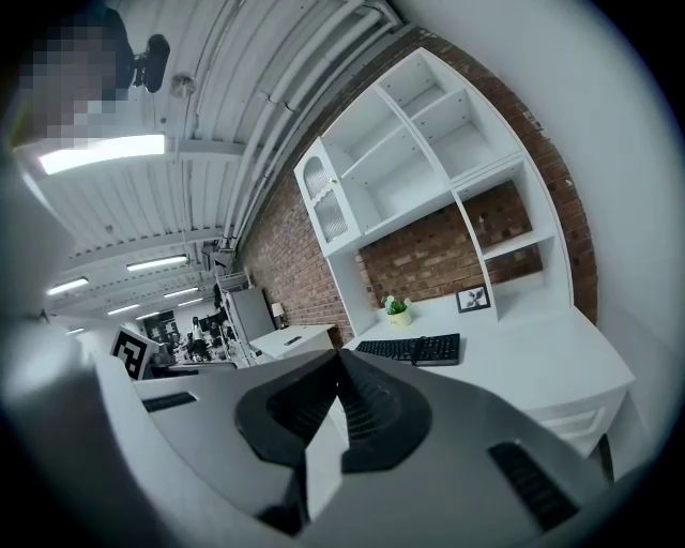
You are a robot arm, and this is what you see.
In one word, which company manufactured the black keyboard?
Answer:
Indeterminable
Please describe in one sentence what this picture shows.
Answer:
A fisheye view past a black and grey gripper shows a white desk with a hutch against a brick wall, holding a black keyboard, a small potted plant and a framed picture, with a large workspace in the background.
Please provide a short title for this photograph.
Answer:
Gripper Facing a White Desk
In terms of distance to the camera, which is greater: the keyboard near (x=413, y=349) or the spot at (x=359, y=275)?
Answer:
The spot at (x=359, y=275).
